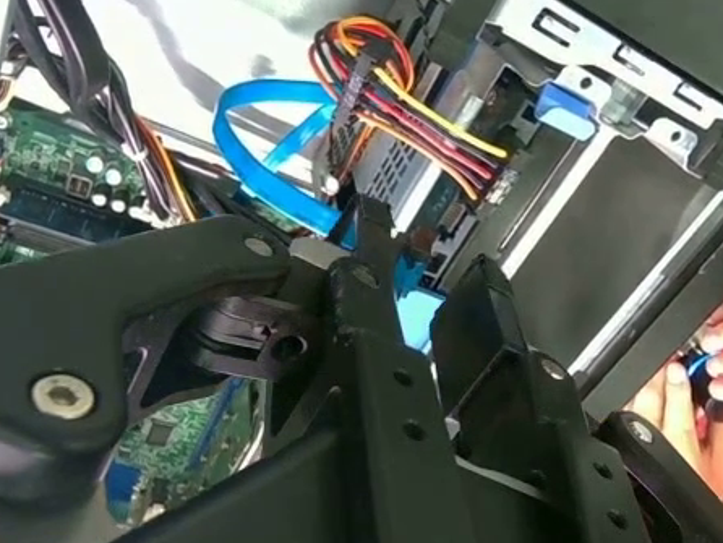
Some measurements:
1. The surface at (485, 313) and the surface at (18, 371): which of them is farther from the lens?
the surface at (485, 313)
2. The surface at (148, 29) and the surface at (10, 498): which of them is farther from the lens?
the surface at (148, 29)
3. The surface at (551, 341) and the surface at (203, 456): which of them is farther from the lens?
the surface at (203, 456)
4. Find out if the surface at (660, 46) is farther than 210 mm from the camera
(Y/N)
N
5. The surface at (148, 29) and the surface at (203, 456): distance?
255 mm
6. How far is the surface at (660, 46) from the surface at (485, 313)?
83 mm
